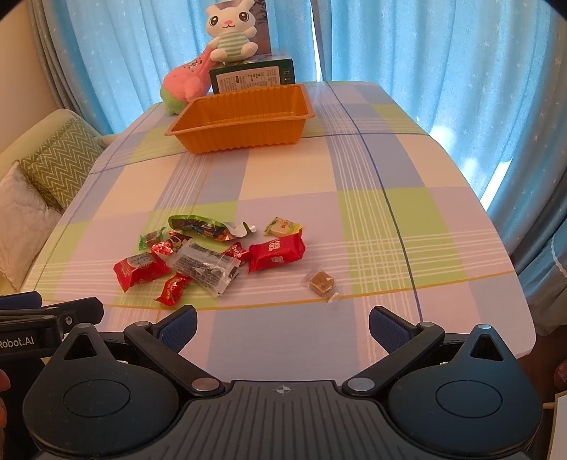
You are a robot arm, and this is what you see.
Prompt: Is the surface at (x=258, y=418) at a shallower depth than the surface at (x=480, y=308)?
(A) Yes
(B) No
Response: (A) Yes

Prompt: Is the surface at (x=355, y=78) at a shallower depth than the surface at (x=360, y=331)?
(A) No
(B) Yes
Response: (A) No

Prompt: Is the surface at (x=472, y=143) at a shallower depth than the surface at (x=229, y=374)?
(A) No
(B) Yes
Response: (A) No

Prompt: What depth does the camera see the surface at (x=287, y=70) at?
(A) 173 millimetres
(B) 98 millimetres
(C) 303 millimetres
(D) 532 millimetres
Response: (D) 532 millimetres

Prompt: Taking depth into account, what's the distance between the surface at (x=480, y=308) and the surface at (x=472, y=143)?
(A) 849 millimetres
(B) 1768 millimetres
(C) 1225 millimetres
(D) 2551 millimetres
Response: (A) 849 millimetres

